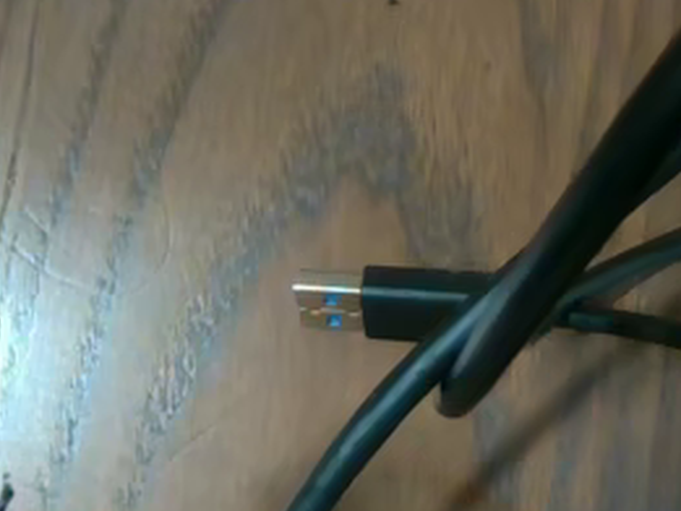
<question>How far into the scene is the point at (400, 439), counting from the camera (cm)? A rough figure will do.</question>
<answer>Somewhere near 16 cm.</answer>
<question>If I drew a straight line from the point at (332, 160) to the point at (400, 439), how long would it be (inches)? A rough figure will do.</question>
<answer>Estimated: 2 in.</answer>
